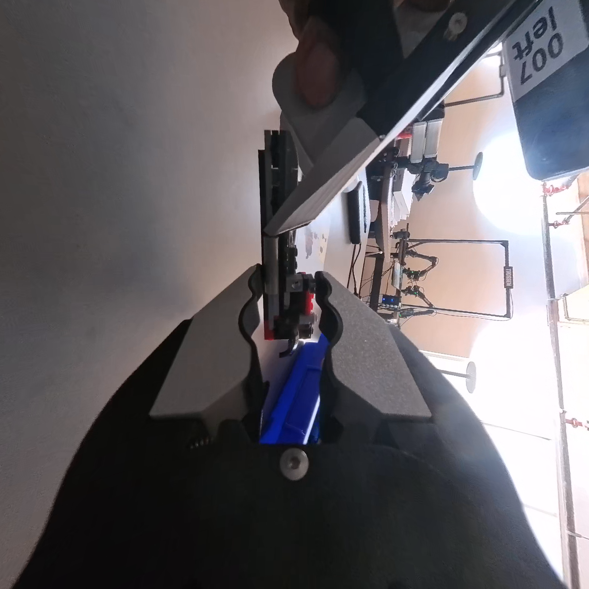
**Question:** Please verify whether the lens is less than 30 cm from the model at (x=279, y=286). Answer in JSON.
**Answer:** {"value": true}

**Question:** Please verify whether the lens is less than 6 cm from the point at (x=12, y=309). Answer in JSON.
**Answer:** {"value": false}

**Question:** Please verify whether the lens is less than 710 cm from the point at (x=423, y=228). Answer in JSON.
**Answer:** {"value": true}

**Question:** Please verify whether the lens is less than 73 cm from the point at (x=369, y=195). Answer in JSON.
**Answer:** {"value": false}

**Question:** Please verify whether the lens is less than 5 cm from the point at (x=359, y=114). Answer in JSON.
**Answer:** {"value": false}

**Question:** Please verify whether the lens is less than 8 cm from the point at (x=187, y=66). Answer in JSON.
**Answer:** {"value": false}

